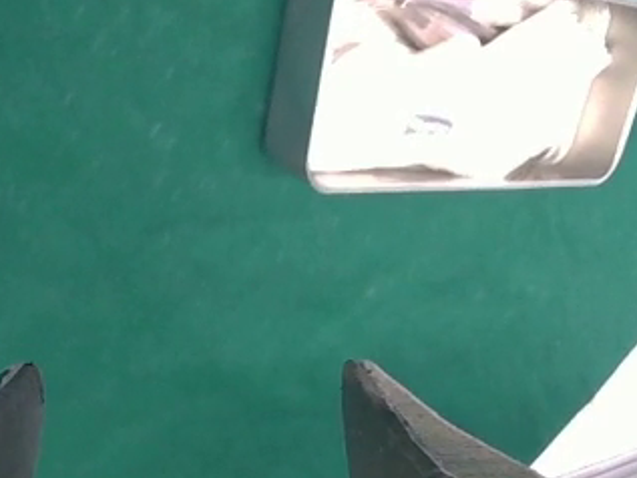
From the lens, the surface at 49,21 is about 234 mm away.
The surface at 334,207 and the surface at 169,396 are 105 mm apart.
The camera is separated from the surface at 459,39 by 338 mm.
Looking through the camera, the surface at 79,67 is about 246 mm away.
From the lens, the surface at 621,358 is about 559 mm away.
